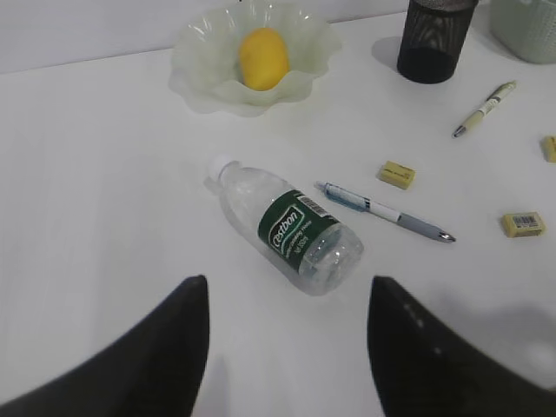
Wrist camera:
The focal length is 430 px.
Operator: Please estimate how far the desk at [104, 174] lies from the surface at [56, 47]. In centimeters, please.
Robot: I'd say 25.5 centimeters.
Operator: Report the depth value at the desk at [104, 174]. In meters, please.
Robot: I'd say 0.483 meters.
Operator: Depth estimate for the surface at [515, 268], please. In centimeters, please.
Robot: 39.1 centimeters.
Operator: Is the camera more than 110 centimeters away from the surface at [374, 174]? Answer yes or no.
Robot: No
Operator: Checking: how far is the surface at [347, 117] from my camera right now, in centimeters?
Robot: I'd estimate 53.5 centimeters.
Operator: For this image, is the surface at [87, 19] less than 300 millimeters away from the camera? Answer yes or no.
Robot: No
